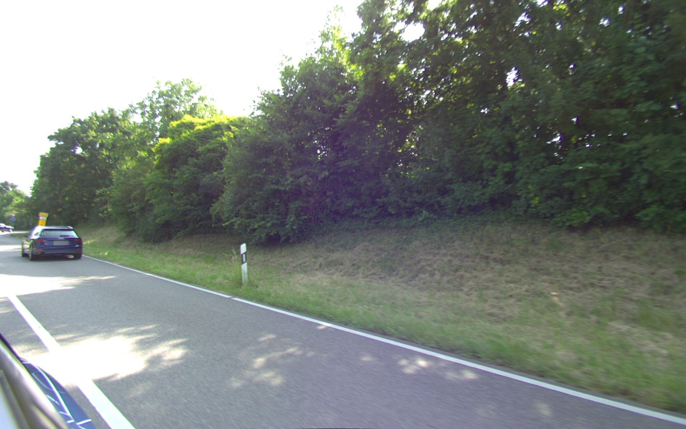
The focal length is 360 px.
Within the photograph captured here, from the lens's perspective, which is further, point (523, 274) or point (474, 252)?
point (474, 252)

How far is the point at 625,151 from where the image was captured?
25.3 feet

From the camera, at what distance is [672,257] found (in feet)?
21.3

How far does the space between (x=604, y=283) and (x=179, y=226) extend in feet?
63.2

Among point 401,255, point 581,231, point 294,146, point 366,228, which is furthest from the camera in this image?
point 294,146

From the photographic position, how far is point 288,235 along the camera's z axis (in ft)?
44.1

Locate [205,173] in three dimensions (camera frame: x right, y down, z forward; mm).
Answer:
(-6338, -1851, 17064)

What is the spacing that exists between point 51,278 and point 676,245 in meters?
15.1

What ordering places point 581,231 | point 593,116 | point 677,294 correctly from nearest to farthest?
point 677,294
point 593,116
point 581,231

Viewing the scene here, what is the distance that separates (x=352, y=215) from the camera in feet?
44.7

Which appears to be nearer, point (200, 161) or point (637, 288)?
point (637, 288)

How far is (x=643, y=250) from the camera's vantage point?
6874 mm

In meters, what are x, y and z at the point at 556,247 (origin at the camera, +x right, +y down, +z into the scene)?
(4.83, 0.73, 7.88)

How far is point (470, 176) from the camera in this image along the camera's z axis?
10.5m

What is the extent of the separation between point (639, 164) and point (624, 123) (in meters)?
0.92

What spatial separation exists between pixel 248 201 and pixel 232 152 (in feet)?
6.86

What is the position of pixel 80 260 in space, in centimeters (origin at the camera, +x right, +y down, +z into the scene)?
(-1100, 196, 1528)

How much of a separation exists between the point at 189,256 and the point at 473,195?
43.3ft

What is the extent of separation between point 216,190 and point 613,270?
16.9 m

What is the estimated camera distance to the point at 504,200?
32.1 feet

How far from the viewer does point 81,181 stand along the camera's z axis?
36167 mm

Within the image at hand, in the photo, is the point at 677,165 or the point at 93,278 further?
the point at 93,278

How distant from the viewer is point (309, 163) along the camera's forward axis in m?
13.9
